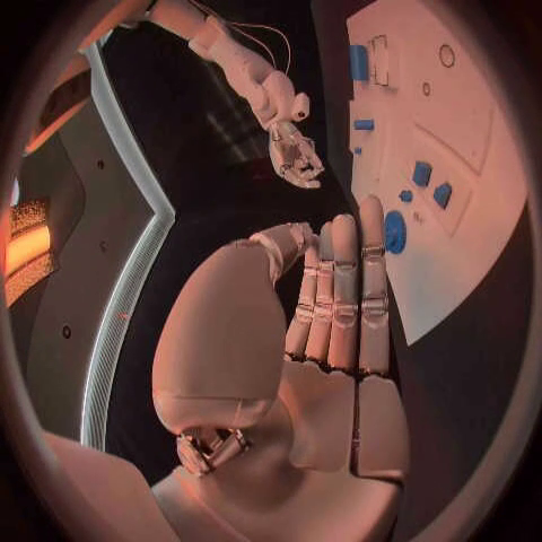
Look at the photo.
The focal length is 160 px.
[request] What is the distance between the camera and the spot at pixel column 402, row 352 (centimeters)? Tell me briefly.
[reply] Looks like 21.3cm.
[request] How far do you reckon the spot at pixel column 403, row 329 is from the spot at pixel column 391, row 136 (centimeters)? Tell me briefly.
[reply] Looks like 27.0cm.
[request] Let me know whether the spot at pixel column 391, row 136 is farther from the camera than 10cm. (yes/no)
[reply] yes
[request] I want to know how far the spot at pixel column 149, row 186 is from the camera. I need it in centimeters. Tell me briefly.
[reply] 130.9cm or so.
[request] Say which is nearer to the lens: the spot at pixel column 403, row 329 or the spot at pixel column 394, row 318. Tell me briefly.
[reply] The spot at pixel column 403, row 329 is nearer.
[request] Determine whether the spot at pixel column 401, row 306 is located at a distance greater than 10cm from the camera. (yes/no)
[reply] yes
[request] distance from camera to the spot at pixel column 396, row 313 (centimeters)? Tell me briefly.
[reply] 23.9cm or so.
